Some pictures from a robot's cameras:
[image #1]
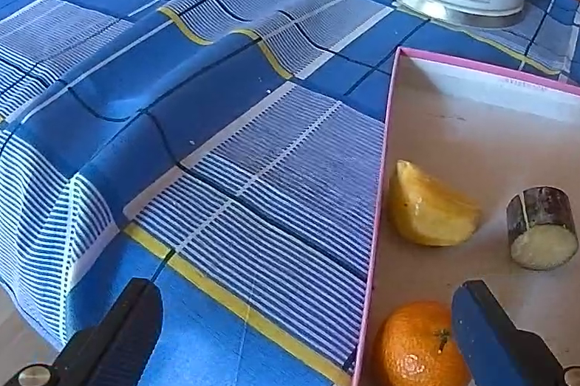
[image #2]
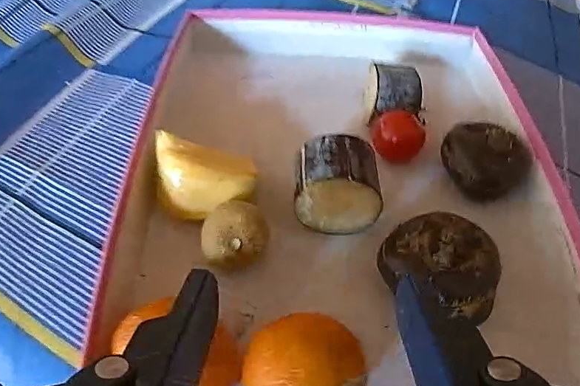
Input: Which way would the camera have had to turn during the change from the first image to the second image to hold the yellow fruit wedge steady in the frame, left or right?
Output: left
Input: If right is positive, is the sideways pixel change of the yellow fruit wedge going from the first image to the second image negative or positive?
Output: negative
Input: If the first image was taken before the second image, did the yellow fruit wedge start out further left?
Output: no
